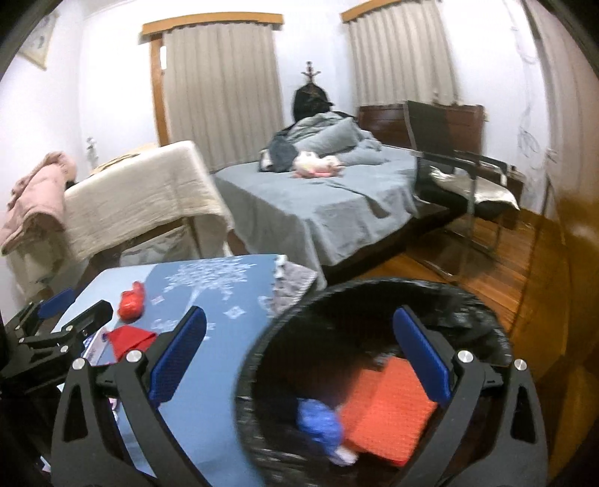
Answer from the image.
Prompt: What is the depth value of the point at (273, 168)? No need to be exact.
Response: approximately 66 inches

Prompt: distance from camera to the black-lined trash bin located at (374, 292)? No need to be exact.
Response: approximately 14 inches

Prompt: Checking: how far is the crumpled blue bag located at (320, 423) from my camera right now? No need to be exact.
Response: approximately 9 inches

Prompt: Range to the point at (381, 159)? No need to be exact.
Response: approximately 60 inches

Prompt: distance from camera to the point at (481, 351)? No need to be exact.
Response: approximately 8 inches

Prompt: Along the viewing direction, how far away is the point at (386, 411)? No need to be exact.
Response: approximately 9 inches

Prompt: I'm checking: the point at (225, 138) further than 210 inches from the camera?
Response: no

